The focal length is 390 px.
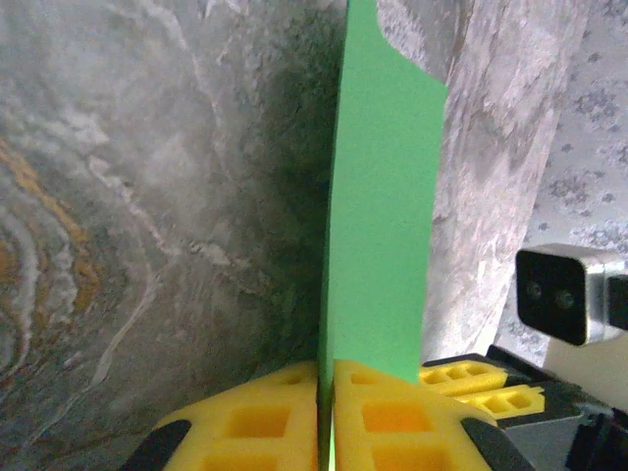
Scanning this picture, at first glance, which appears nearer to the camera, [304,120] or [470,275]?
[304,120]

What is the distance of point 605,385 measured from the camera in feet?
0.563

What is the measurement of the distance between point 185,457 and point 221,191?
0.147ft

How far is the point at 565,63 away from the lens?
15.06 inches

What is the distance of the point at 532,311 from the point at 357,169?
0.143 meters

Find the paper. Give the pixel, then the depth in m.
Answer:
[383,225], 0.124 m

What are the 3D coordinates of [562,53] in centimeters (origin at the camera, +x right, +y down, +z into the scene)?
(22.4, -16.8, 35.0)

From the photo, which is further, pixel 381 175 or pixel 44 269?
pixel 381 175

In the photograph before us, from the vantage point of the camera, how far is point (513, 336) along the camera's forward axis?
2.062 ft

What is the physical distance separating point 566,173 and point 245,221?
1.930 feet

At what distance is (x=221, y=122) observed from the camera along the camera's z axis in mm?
70

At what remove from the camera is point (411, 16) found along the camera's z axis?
114 millimetres

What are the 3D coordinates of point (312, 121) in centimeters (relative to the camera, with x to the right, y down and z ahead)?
(-0.1, -2.7, 9.0)

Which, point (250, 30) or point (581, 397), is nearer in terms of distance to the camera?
point (250, 30)

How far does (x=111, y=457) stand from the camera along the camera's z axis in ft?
0.231

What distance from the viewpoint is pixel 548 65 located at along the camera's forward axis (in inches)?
12.11

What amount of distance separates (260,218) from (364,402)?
4.3 centimetres

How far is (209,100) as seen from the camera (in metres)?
0.066
